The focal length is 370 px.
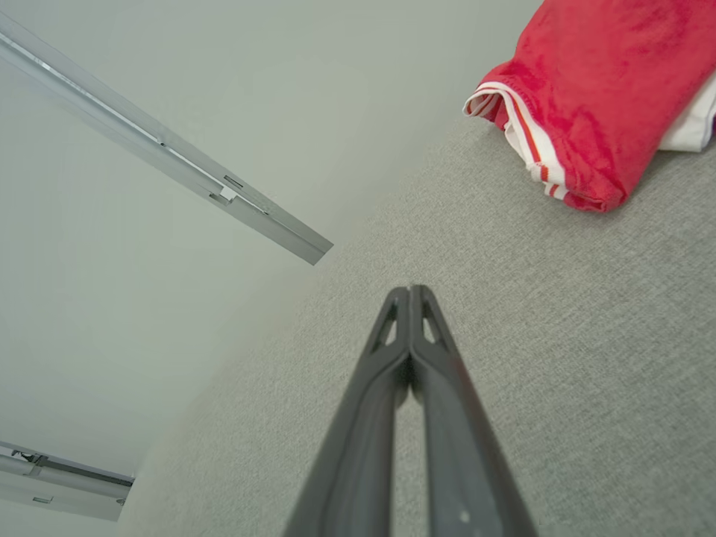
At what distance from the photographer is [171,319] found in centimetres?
88.9

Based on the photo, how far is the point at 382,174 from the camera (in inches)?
28.51

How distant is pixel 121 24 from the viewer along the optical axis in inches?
22.15

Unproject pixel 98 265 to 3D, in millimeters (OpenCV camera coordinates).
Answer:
(-523, -7, 792)

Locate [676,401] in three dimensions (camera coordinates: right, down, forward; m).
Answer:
(0.115, 0.048, 0.121)

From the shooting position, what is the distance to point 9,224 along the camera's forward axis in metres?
0.721

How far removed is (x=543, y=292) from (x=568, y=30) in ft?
0.535

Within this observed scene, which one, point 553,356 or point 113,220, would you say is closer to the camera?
point 553,356

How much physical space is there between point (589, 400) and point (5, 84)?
2.763 ft

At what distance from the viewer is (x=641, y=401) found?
129 millimetres

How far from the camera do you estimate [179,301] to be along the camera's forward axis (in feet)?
2.826

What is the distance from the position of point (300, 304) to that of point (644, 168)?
35.4cm

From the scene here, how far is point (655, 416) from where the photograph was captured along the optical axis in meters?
0.123

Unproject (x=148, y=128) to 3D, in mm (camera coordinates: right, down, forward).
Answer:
(-350, -235, 648)

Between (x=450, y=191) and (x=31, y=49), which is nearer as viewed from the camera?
(x=450, y=191)

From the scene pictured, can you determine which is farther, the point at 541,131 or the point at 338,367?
the point at 338,367

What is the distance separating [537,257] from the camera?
0.197m

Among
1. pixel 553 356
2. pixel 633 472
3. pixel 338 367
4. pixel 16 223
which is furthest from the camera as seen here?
pixel 16 223

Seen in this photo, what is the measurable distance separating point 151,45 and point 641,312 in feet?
2.345

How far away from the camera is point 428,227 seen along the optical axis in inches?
11.76

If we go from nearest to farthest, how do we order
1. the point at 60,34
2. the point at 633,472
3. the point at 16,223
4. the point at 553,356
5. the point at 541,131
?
1. the point at 633,472
2. the point at 553,356
3. the point at 541,131
4. the point at 60,34
5. the point at 16,223

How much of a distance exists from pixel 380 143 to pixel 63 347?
2.838 ft

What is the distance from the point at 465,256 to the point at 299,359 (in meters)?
0.192
